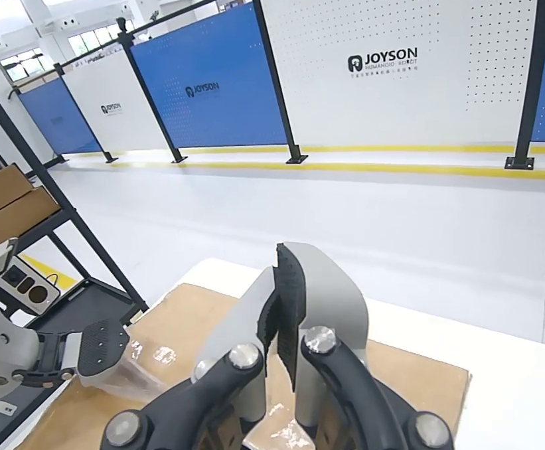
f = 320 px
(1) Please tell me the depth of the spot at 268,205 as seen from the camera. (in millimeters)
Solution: 2090 millimeters
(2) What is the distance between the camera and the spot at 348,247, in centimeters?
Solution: 156.2 centimeters
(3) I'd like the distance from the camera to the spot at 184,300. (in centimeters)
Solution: 35.4 centimeters
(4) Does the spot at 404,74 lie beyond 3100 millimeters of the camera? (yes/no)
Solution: no
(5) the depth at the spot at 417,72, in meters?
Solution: 1.853 meters
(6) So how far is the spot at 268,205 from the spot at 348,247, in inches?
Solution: 27.7 inches
